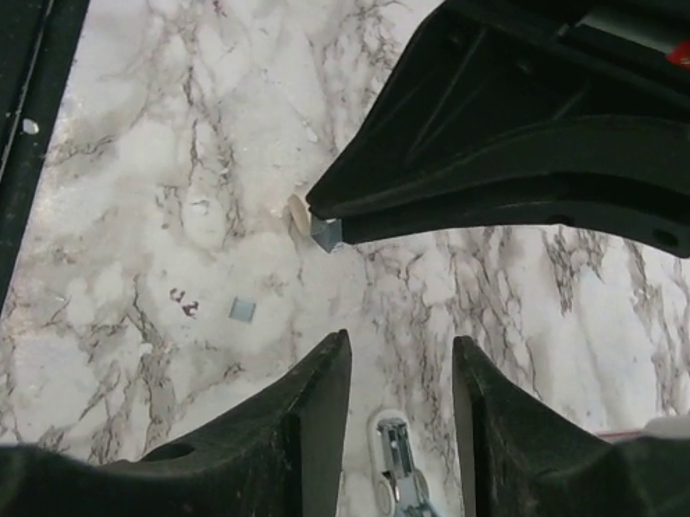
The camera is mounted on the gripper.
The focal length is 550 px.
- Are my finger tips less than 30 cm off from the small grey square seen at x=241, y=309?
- yes
